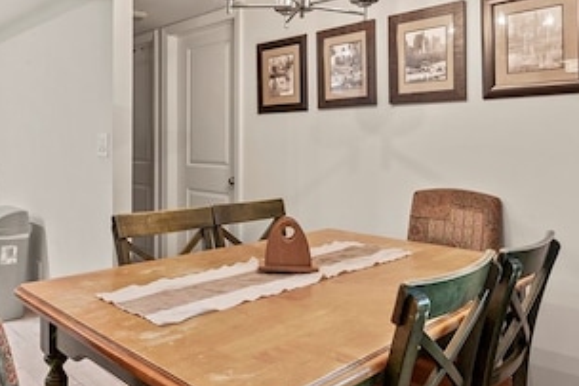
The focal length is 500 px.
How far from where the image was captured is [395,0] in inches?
106

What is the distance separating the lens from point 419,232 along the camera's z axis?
259 centimetres

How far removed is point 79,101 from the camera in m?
3.04

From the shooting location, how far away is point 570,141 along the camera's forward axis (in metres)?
2.29

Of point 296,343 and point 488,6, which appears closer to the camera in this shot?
point 296,343

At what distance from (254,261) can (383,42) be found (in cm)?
154

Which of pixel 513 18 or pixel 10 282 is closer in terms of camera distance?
pixel 513 18

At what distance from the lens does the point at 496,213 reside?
245cm

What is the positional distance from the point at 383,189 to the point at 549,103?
0.86 metres

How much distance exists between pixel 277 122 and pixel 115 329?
2314 millimetres

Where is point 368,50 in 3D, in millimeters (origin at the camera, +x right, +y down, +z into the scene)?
(408, -793, 2795)

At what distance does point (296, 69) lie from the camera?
3151 millimetres

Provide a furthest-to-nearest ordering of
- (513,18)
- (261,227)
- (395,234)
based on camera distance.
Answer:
(261,227) > (395,234) > (513,18)

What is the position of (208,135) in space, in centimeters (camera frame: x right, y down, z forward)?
(-64, -45, 378)

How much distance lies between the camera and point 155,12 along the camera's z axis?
11.8 feet

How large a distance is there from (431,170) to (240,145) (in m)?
1.36

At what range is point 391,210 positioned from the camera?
2804mm

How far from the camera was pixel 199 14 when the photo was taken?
145 inches

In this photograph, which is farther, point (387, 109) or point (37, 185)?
point (37, 185)

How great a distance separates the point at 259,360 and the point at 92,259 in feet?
7.57

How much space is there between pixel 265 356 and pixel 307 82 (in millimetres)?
2276

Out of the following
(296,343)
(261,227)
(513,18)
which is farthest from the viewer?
(261,227)

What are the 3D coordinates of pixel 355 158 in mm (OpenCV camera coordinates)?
(340, -208, 2924)
